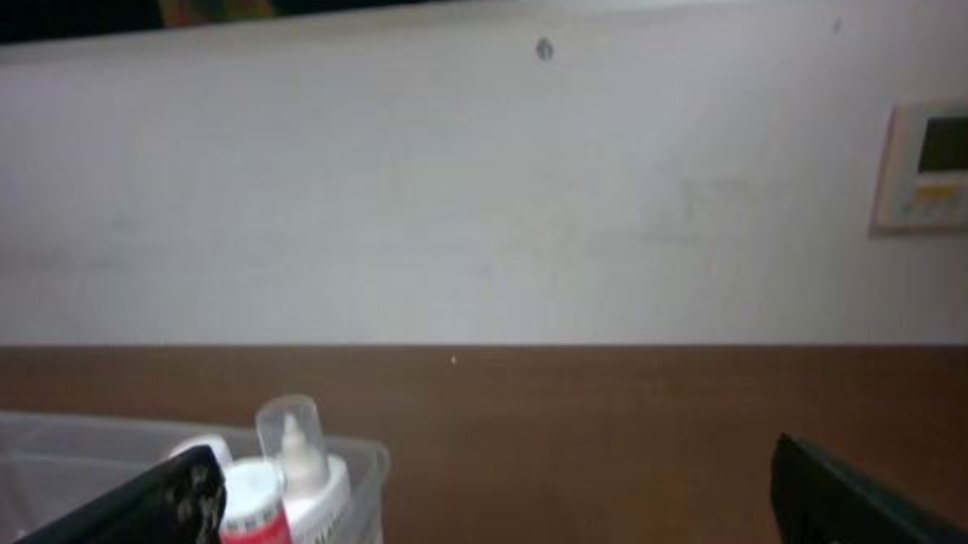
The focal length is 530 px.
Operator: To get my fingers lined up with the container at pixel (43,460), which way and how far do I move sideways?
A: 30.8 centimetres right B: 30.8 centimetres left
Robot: B: 30.8 centimetres left
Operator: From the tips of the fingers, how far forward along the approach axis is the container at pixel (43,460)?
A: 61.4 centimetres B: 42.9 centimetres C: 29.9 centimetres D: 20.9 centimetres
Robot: D: 20.9 centimetres
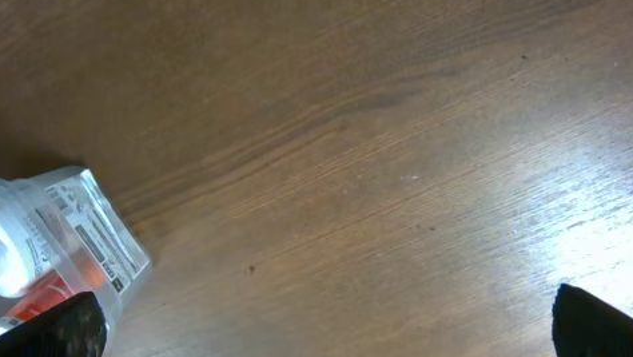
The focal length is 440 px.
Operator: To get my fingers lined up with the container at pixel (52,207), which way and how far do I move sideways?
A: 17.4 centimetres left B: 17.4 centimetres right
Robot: A: 17.4 centimetres left
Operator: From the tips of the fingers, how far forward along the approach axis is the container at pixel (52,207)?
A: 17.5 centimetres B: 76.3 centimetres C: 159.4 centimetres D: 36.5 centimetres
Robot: A: 17.5 centimetres
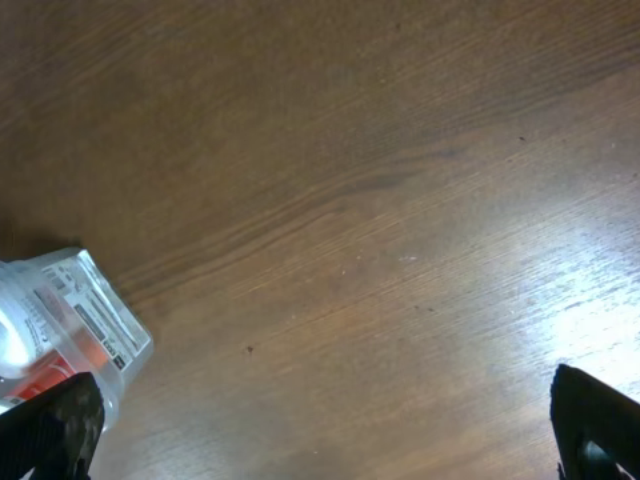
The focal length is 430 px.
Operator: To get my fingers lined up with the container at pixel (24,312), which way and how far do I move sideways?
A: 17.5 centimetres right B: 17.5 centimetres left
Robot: B: 17.5 centimetres left
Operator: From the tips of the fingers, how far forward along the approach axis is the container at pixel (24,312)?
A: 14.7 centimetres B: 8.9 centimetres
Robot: A: 14.7 centimetres
